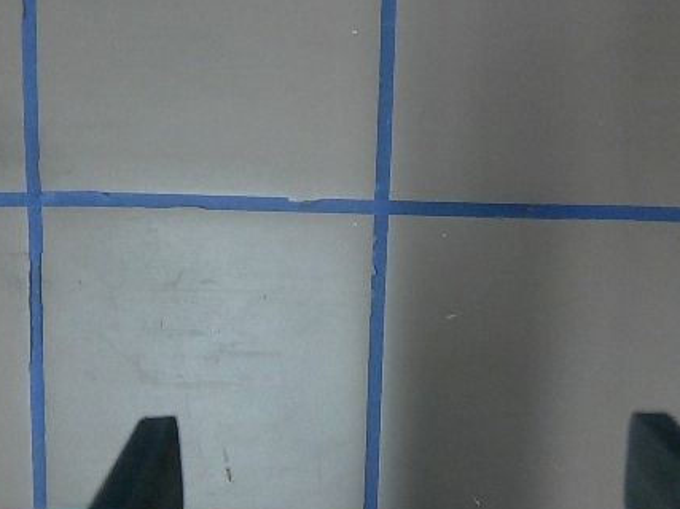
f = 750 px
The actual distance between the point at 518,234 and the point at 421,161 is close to 0.083 m.
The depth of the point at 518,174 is 0.501 m.
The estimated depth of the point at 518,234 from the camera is 0.506 m.
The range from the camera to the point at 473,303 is 0.513 m.
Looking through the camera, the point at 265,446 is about 0.533 m away.
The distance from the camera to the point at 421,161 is 0.503 m.
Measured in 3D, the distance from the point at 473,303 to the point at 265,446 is 0.180 m.
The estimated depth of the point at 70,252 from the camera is 0.522 m.
